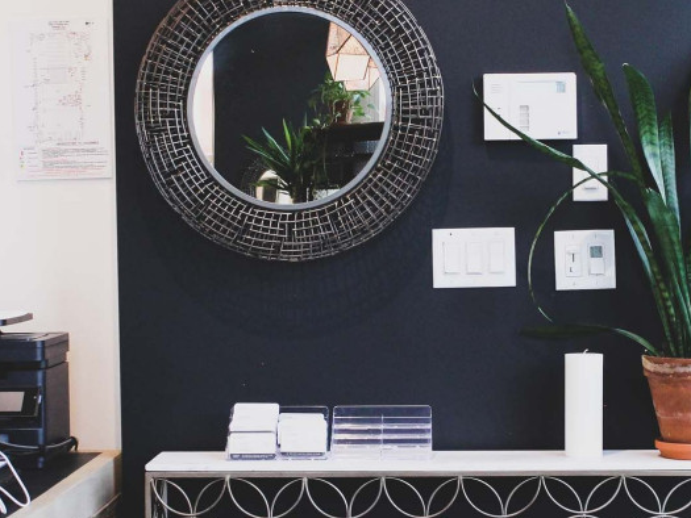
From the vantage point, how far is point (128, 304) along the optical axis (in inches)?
94.7

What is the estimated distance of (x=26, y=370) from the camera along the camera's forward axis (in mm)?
2203

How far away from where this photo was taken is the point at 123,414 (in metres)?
2.41

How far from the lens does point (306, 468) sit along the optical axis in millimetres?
2155

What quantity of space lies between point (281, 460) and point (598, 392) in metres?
0.73

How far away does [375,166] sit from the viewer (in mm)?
2304

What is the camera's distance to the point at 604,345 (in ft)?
7.59

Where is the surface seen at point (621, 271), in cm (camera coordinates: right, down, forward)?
(66, 3, 230)

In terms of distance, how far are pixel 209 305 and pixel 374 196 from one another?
1.58ft

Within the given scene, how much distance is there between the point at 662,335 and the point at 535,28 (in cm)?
80

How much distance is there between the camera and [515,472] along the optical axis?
2111 mm

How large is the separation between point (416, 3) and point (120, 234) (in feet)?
2.99

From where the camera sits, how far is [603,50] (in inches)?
90.6

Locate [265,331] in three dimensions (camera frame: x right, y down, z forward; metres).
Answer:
(-0.19, 0.18, 2.37)

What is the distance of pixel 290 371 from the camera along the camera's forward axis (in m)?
2.37

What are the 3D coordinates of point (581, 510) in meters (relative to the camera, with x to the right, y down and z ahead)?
(0.54, 0.58, 2.21)

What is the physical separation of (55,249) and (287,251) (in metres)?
0.58

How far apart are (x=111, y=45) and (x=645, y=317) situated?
57.2 inches
